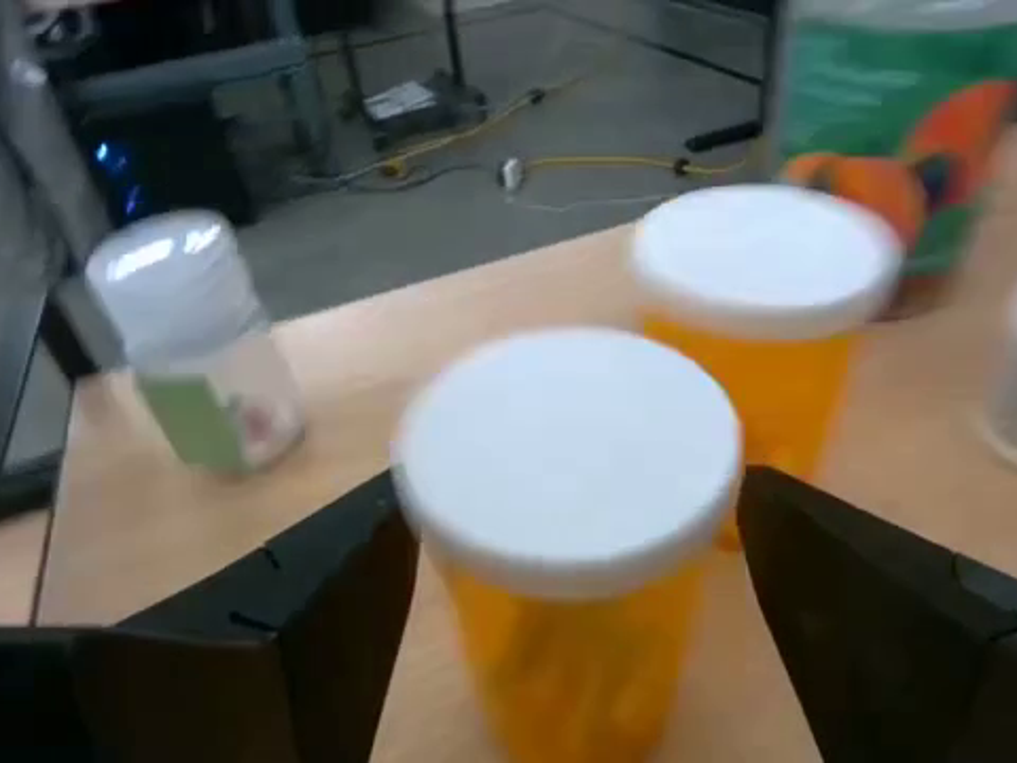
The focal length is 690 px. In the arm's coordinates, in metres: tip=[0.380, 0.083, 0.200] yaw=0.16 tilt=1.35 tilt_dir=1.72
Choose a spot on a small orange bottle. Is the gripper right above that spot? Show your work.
Small orange bottle: at (765, 261)
Where the gripper would land: (577, 508)
Offset right in the picture ~ 0.036 m
Offset up in the picture ~ 0.037 m
Picture right, in the arm's axes = (cos(yaw), sin(yaw)) = (cos(0.16), sin(0.16)) = (0.987, 0.159)
Picture up, in the arm's axes = (-sin(yaw), cos(yaw)) = (-0.159, 0.987)
Move = offset right * picture right + offset up * picture up = 0.036 * (0.987, 0.159) + 0.037 * (-0.159, 0.987) = (0.030, 0.042) m
Goal = tip + move = (0.380, 0.083) + (0.030, 0.042) = (0.410, 0.125) m
Distance to move = sqrt(0.030**2 + 0.042**2) = 0.052 m
Lined up (within 0.02 m)? 0.052 >= 0.02, so no
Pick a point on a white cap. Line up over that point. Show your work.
White cap: at (566, 448)
Where the gripper would land: (577, 508)
Offset right in the picture ~ -0.003 m
Offset up in the picture ~ -0.013 m (as if seen from straight overhead; perspective puts the point's pixel above the landing spot)
Picture right, in the arm's axes = (cos(yaw), sin(yaw)) = (cos(0.16), sin(0.16)) = (0.987, 0.159)
Picture up, in the arm's axes = (-sin(yaw), cos(yaw)) = (-0.159, 0.987)
Move = offset right * picture right + offset up * picture up = -0.003 * (0.987, 0.159) + (-0.013) * (-0.159, 0.987) = (-0.001, -0.013) m
Goal = tip + move = (0.380, 0.083) + (-0.001, -0.013) = (0.379, 0.070) m
Distance to move = sqrt((-0.001)**2 + (-0.013)**2) = 0.013 m
Lined up to begin with (within 0.02 m)? 0.013 < 0.02, so yes
